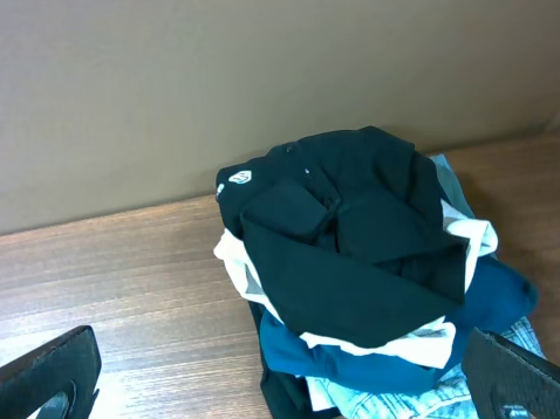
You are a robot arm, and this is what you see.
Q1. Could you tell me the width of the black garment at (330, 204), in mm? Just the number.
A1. 180

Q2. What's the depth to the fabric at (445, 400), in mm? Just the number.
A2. 322

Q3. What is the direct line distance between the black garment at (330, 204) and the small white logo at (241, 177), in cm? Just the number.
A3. 9.4

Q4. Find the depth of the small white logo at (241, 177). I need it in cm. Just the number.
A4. 37.2

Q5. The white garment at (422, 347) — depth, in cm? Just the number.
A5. 29.7

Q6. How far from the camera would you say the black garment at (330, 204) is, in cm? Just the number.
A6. 33.9

